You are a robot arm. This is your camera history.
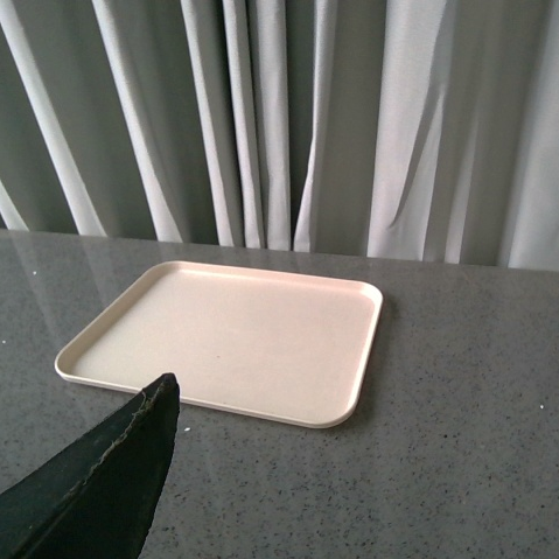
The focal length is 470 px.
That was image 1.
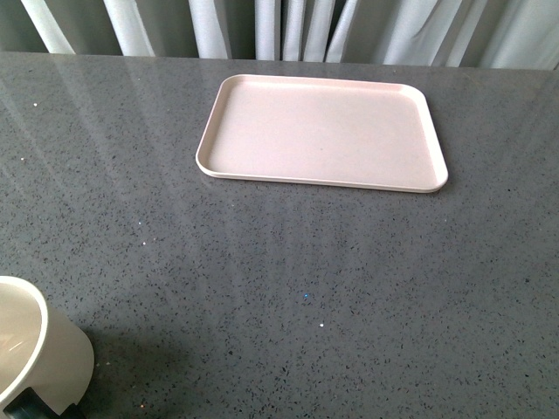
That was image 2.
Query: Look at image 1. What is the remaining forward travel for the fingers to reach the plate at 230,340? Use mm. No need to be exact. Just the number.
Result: 326
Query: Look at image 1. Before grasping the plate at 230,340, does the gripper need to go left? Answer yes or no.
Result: yes
